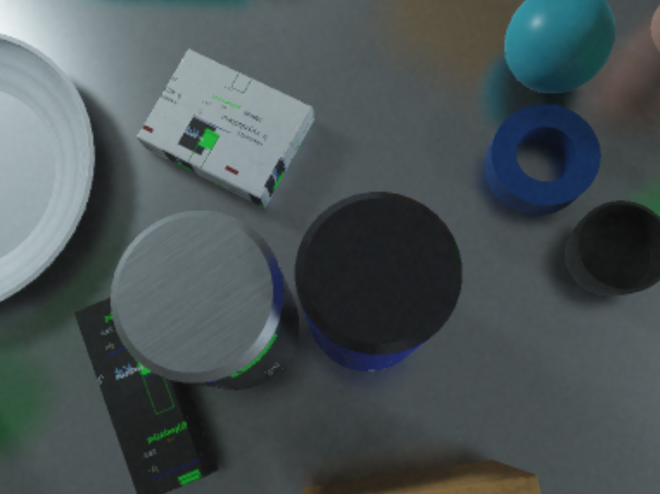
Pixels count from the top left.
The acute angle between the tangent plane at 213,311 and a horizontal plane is 0°.
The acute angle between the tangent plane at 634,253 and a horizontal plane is 0°.
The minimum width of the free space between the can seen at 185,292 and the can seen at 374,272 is 0.6 centimeters.
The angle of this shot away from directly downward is 14°.
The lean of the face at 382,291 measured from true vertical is 90°.
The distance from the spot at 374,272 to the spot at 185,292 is 7.8 centimeters.
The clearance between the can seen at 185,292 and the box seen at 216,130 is 3.5 centimeters.
